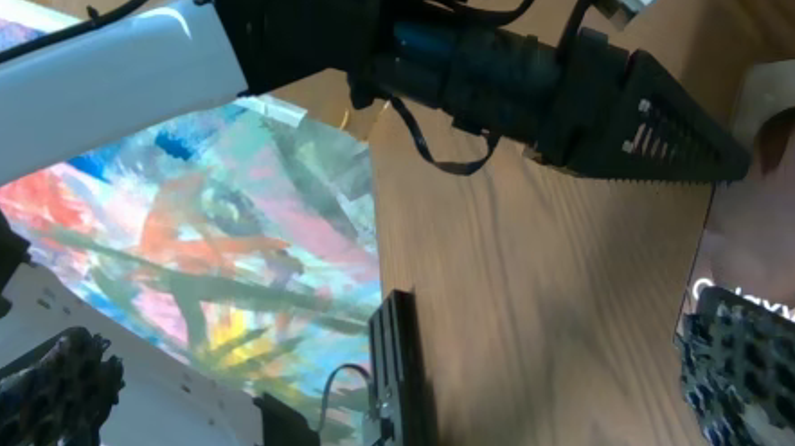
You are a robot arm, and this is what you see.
### Give the lateral move that would center the gripper on the phone at <785, 240>.
A) right: 194 mm B) left: 194 mm
A) right: 194 mm

### Teleop check — nudging the hand 70 mm forward, would it still be short of the phone at <785, 240>?
A) Yes B) No
A) Yes

